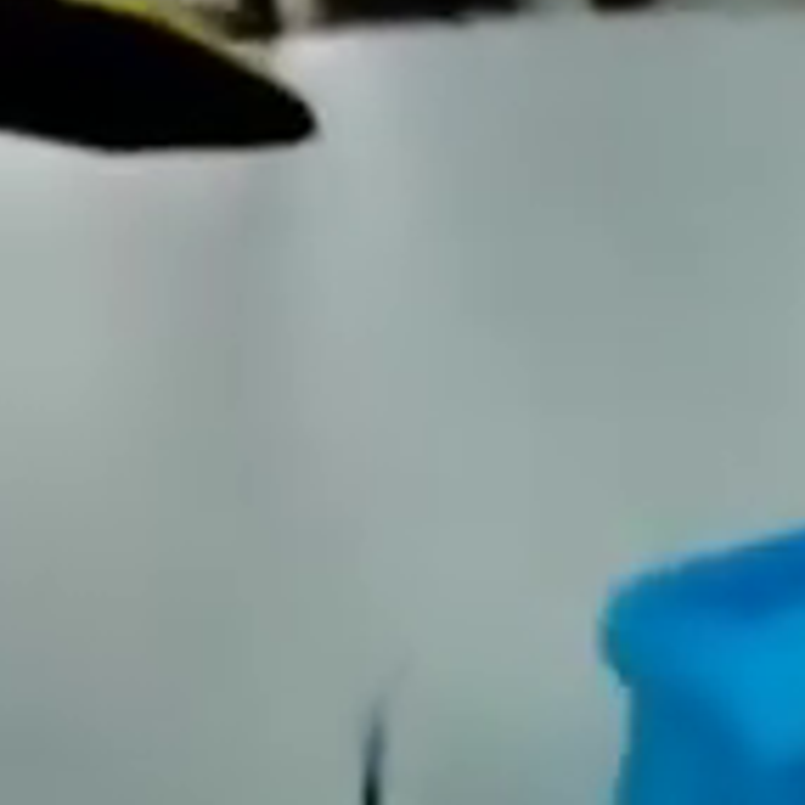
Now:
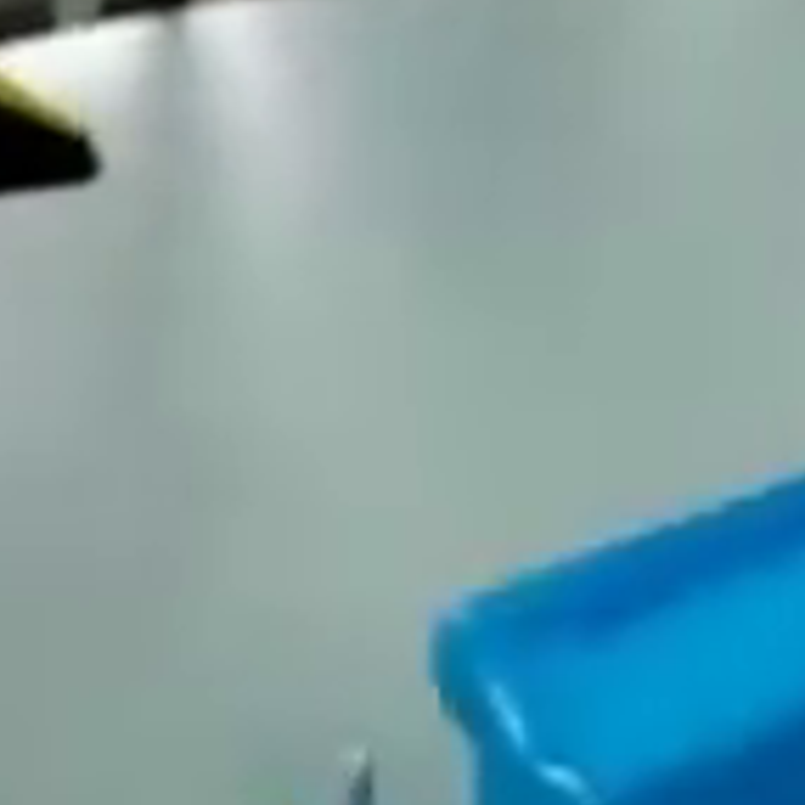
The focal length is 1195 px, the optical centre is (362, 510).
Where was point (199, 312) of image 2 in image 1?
[319, 321]
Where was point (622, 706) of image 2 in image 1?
[769, 686]
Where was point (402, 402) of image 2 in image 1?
[521, 416]
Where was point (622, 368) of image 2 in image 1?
[726, 398]
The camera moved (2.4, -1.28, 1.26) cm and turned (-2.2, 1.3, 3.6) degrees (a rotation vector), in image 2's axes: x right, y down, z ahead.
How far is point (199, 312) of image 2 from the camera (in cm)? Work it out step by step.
Match in image 1: (319, 321)
Lens distortion: small
Without the rotation = (319, 321) rotated by (2.2, -1.3, -3.6) degrees = (278, 277)
Shift in x = 278 - 199 = 79 px
Pixels from centre = 278 - 362 = -84 px
Depth = (focal length * move right - pixels from centre * move ahead) / shift = (1195 * 2.4 - (-84) * 1.26) / 79 = (2868 - (-105.84)) / 79 = 2973.84 / 79 = 37.6 cm
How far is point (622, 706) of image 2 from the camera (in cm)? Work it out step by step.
Match in image 1: (769, 686)
Lens distortion: too large to triangulate
Estimated depth ≈ 19.6 cm
